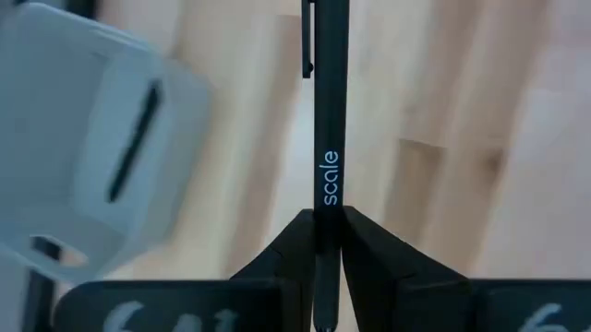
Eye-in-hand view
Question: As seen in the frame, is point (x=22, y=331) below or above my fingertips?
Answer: Point (x=22, y=331) appears below the fingertips in the frame.

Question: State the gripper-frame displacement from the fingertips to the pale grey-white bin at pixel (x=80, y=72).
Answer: The move is 23.3 cm left, 4.6 cm up and 22.1 cm forward.

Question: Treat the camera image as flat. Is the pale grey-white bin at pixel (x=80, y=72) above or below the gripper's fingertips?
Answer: In the camera image, the pale grey-white bin at pixel (x=80, y=72) is above the gripper's fingertips.

